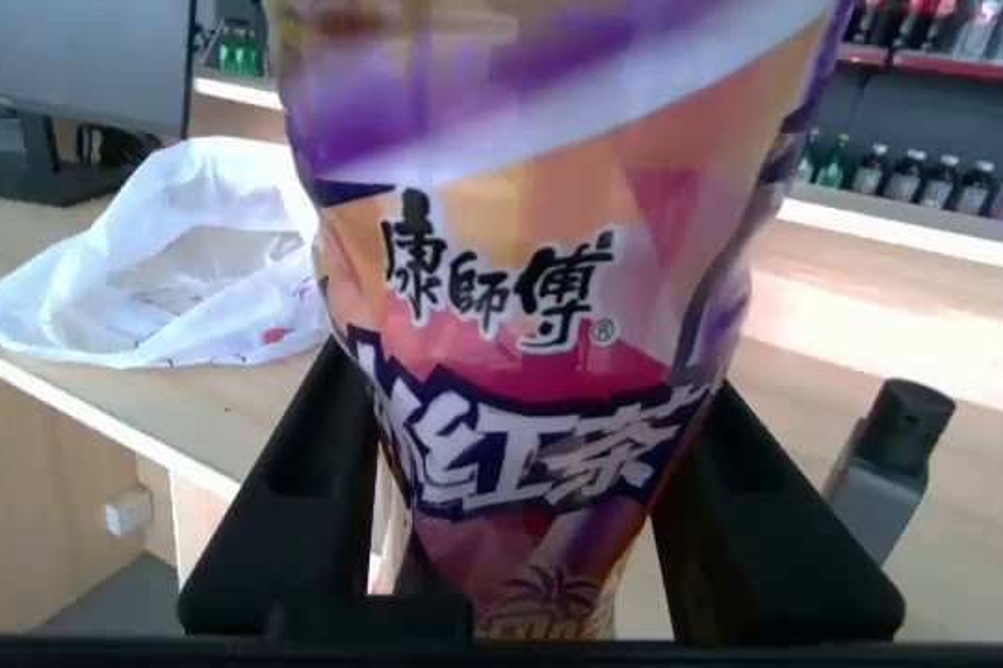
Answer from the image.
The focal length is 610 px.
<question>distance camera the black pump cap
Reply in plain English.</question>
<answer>It's 230 millimetres away.</answer>
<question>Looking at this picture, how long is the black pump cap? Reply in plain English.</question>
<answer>About 37 millimetres, I think.</answer>
